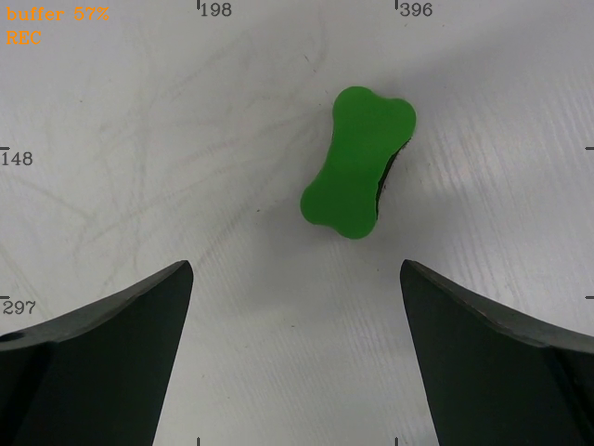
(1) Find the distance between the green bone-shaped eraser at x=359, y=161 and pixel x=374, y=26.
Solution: approx 7.2 cm
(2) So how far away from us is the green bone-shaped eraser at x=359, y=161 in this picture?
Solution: Roughly 17.9 cm.
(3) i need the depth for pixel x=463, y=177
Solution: 18.4 cm or so.
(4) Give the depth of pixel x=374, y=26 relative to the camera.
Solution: I'd estimate 18.6 cm.
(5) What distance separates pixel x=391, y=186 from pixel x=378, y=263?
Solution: roughly 4.3 cm
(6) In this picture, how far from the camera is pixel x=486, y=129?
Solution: About 17.9 cm.
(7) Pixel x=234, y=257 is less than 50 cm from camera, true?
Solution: Yes
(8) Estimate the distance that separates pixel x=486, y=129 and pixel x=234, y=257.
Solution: ~15.6 cm
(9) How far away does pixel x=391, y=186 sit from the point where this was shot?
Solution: Roughly 19.3 cm.
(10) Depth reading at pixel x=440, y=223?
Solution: About 19.0 cm from the camera.
